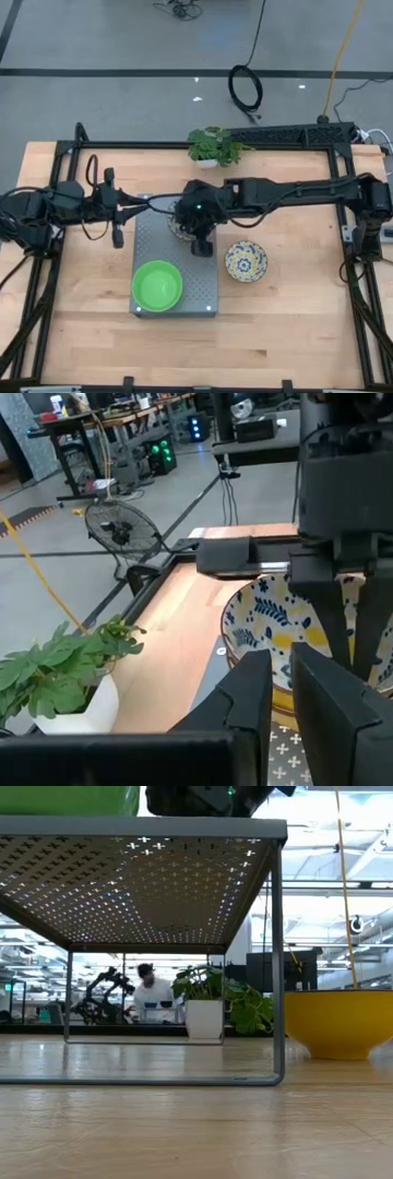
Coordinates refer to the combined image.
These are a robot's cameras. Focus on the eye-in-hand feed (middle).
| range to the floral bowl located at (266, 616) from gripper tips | 5.6 inches |
